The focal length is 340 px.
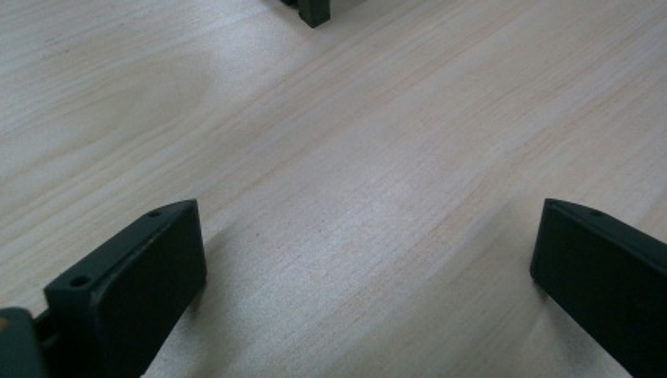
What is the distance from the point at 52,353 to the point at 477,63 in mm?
209

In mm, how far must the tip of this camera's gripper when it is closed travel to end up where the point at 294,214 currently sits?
45

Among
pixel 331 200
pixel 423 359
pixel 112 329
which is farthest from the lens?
pixel 331 200

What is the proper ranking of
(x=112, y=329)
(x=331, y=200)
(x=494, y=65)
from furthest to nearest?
(x=494, y=65)
(x=331, y=200)
(x=112, y=329)

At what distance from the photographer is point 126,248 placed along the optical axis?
75mm

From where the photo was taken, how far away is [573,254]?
0.087 metres

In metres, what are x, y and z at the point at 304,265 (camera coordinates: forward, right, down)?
(0.139, -0.012, 0.031)

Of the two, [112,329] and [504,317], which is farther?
[504,317]

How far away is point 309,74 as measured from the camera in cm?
18.7

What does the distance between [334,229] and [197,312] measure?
61mm

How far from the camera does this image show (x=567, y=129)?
0.168 meters

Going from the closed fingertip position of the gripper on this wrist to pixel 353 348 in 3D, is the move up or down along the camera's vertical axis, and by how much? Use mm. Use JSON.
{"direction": "down", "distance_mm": 51}

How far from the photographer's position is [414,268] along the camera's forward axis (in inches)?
5.44

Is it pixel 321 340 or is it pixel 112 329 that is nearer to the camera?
pixel 112 329

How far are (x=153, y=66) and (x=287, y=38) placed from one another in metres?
0.077

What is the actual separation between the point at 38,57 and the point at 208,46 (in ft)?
0.321

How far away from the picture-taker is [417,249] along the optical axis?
0.465 ft

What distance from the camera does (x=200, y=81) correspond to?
186 mm

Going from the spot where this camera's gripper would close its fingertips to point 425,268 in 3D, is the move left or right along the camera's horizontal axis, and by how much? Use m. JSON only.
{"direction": "right", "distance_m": 0.028}

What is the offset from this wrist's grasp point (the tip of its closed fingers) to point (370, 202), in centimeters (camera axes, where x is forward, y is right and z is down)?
(3.9, 0.7, -0.2)

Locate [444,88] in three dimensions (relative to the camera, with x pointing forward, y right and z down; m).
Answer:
(0.182, 0.059, -0.053)

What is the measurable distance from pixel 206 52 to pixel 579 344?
21.7 centimetres

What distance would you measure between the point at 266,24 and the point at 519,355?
0.211 m

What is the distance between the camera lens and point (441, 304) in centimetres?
13.2

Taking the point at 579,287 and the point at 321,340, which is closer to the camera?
the point at 579,287

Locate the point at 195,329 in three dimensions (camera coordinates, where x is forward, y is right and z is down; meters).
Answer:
(0.109, -0.044, 0.045)

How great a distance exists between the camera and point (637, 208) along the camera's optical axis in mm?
148
